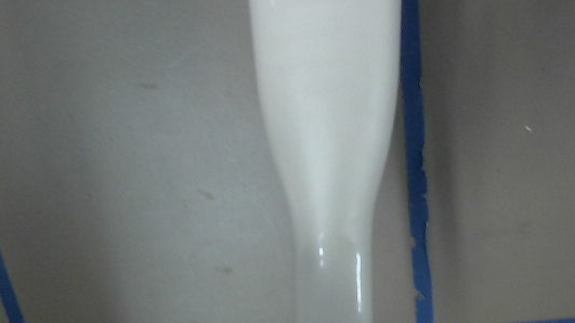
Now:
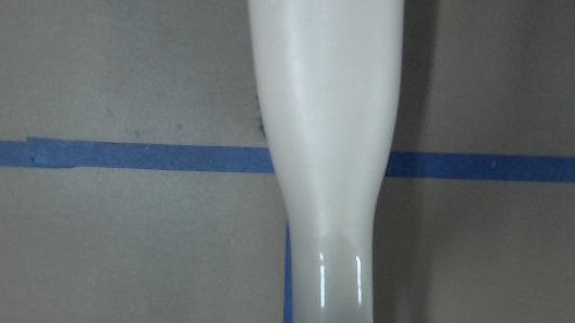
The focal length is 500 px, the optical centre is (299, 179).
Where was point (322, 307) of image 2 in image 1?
moved
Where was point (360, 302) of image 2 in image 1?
moved
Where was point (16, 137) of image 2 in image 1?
out of view
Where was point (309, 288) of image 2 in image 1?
moved
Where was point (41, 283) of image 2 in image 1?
out of view
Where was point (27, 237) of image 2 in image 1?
out of view
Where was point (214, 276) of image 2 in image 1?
out of view
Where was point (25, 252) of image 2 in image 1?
out of view
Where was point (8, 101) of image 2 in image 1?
out of view
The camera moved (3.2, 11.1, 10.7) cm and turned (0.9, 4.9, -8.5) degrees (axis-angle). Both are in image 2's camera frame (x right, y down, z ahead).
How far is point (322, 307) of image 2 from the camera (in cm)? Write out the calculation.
Same point in image 1: it moved, so can't triangulate
Depth by eye ≈ 13.0 cm
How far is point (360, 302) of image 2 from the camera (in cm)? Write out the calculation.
Same point in image 1: it moved, so can't triangulate
Depth by eye ≈ 13.2 cm
